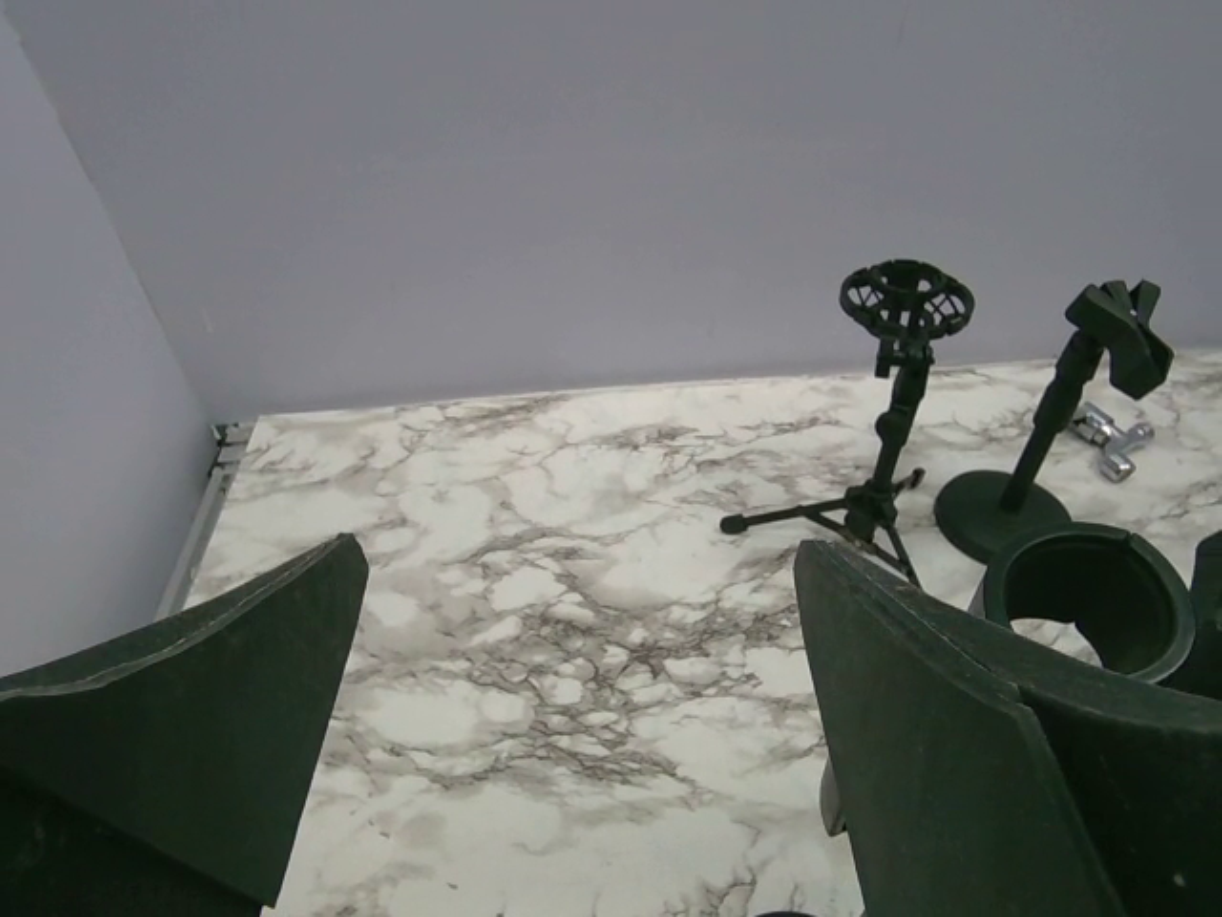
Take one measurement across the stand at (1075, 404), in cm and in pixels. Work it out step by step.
Physical size ≈ 23.4 cm
Endpoints: (970, 555), (1157, 287)
Apparent size = √((1157 − 970)² + (555 − 287)²) = 327 px
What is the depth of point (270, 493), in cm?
66.7
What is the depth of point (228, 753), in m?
0.097
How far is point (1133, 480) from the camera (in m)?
0.675
